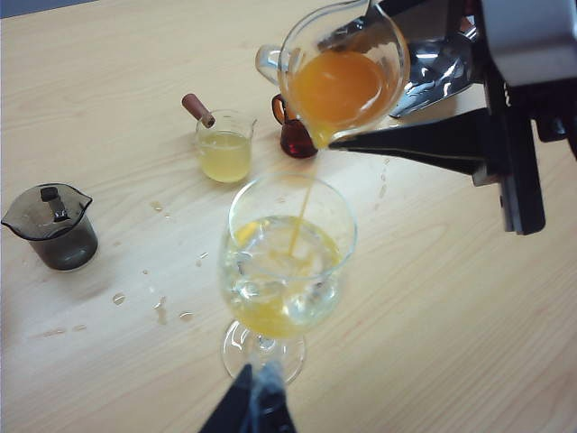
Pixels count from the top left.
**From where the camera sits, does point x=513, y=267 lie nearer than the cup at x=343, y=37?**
nope

